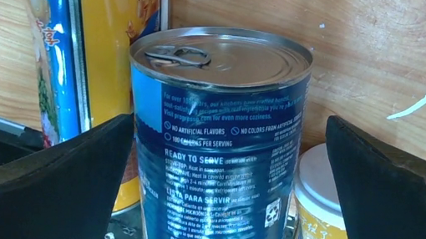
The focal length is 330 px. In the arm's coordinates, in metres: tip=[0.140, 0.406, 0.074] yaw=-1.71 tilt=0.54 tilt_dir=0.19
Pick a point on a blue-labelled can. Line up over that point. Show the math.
Blue-labelled can: pixel (220, 152)
Where the gripper would land: (228, 124)
Gap right in the image ~ 0.002 m
Gap up in the image ~ -0.001 m
Image right, in the arm's axes = (cos(yaw), sin(yaw)) = (cos(-1.71), sin(-1.71)) = (-0.139, -0.990)
Image up, in the arm's axes = (-sin(yaw), cos(yaw)) = (0.990, -0.139)
Move = gap right * image right + gap up * image up = 0.002 * (-0.139, -0.990) + (-0.001) * (0.990, -0.139) = (-0.001, -0.002) m
Goal = tip + move = (0.140, 0.406) + (-0.001, -0.002) = (0.139, 0.404) m
Distance to move = sqrt((-0.001)**2 + (-0.002)**2) = 0.002 m
Lined up to begin with (within 0.02 m)? 0.002 < 0.02, so yes
